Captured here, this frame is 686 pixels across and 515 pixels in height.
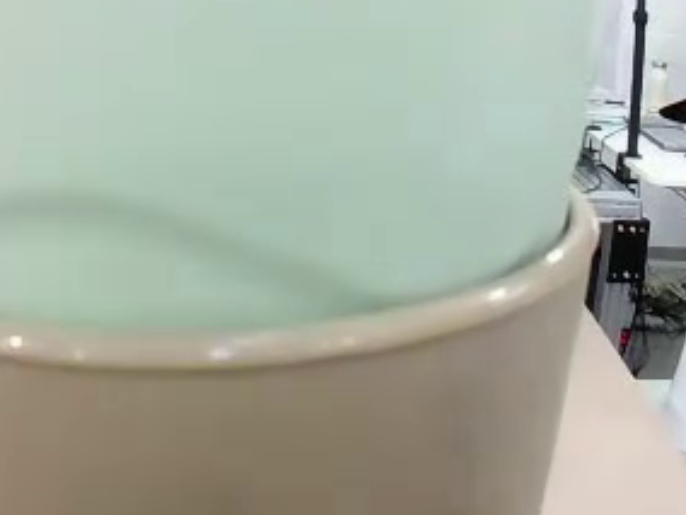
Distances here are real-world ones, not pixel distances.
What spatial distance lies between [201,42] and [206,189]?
11mm

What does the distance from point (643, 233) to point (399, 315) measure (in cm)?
210.7

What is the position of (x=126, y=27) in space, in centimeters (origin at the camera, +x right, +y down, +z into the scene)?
(-1.5, -1.7, 6.1)

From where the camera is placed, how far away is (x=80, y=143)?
64 mm

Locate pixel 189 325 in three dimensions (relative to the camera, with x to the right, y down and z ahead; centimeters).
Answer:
(-1.2, 0.5, 6.9)

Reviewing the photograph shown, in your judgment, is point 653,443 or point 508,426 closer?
point 508,426

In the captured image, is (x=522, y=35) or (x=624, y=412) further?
(x=624, y=412)

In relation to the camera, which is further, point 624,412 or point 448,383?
point 624,412

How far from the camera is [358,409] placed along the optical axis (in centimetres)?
7.1

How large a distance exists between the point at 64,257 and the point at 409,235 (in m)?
0.028

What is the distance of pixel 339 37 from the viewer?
0.064 m

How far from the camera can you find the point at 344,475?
73mm

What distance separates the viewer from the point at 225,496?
70 mm

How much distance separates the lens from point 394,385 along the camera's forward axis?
7.1cm

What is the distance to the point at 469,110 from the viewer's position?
0.232ft

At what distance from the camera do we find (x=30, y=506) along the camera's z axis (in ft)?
0.235

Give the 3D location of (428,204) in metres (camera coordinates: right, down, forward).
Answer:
(0.007, -0.004, 0.071)

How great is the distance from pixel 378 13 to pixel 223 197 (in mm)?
18

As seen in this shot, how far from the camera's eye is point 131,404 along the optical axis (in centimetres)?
6.7

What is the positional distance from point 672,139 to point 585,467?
2.073m
